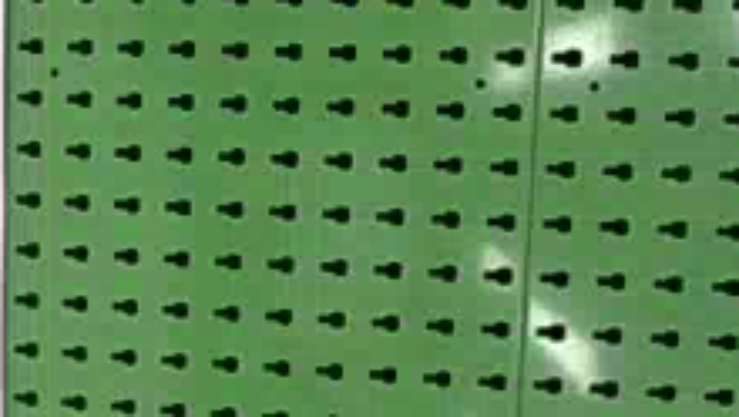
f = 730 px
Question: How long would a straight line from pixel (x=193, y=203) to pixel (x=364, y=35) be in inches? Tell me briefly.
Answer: About 8.8 inches.

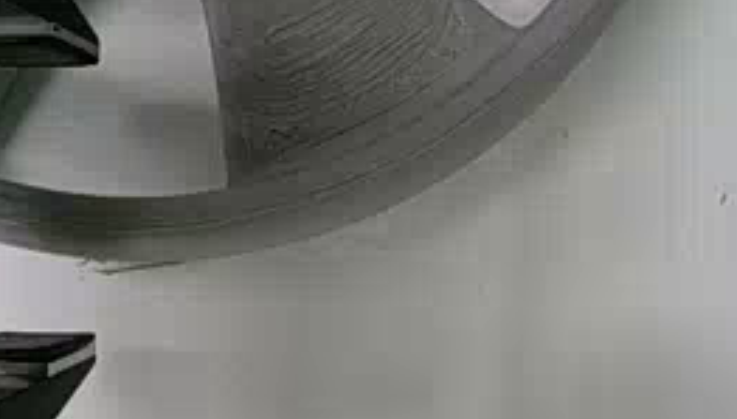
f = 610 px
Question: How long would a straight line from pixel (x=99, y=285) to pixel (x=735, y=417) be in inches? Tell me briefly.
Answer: About 7.8 inches.

